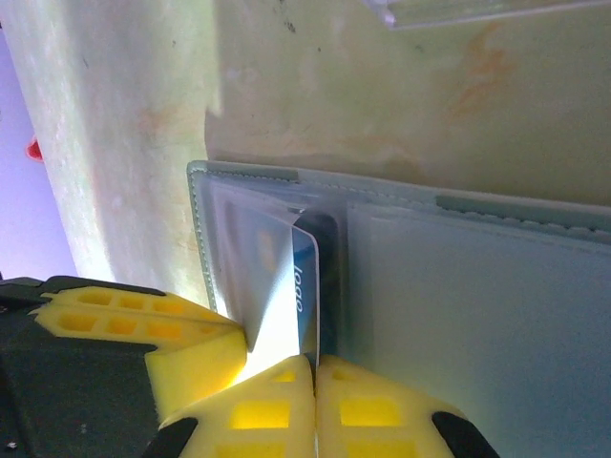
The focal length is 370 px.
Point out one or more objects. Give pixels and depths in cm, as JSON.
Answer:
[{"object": "blue card", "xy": [305, 277], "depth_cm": 9.5}]

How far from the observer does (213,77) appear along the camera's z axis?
0.122 metres

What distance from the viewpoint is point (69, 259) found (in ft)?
1.846

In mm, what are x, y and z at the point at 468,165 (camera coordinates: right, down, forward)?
(29, -12, 67)

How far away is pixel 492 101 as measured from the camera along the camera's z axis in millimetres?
61

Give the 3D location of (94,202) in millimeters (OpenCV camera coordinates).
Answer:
(-179, -23, 309)

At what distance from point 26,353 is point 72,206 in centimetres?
36.2

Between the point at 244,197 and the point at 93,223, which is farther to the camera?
the point at 93,223

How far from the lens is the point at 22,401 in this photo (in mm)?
91

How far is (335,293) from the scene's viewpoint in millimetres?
98

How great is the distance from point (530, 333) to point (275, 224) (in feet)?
0.235

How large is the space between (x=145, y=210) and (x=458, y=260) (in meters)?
0.186

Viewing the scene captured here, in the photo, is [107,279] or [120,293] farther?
[107,279]

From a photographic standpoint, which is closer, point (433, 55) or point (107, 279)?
point (433, 55)

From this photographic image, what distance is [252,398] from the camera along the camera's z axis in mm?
71

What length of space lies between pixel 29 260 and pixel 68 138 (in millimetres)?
316

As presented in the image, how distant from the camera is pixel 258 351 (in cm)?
14.1

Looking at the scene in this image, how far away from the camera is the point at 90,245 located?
14.73 inches
